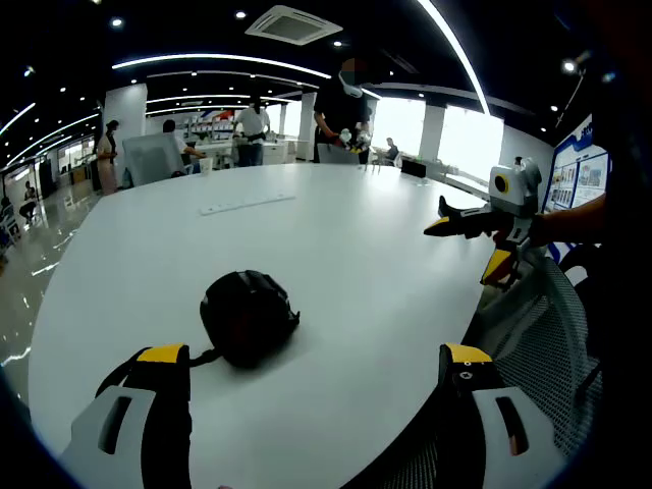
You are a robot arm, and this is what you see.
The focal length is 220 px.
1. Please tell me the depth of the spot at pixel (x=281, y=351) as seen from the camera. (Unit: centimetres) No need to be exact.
21 cm
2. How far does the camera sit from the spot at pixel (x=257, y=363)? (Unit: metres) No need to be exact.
0.19 m
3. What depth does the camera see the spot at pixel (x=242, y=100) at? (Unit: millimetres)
5132 mm
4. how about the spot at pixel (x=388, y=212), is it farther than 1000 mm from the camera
No
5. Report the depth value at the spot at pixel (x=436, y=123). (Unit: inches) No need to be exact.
160 in
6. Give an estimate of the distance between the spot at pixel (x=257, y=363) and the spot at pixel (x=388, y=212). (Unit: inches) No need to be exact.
24 in
